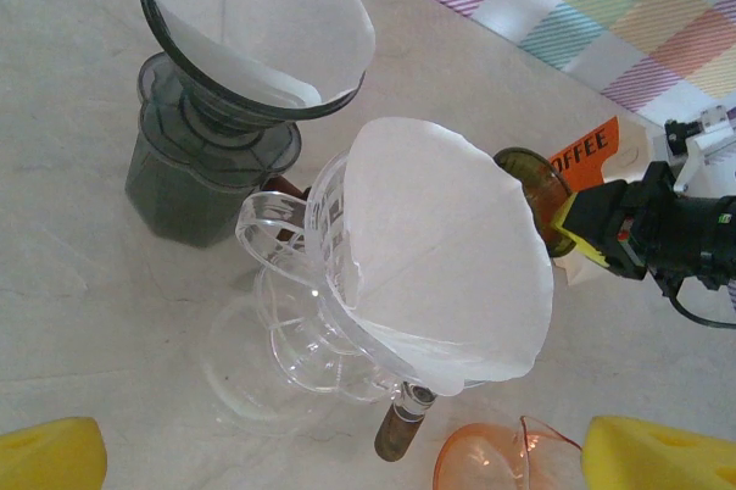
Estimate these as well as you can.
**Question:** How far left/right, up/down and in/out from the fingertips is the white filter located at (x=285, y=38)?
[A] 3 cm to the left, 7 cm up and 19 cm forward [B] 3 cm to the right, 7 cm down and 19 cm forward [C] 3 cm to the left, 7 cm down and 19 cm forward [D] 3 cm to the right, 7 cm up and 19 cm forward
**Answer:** A

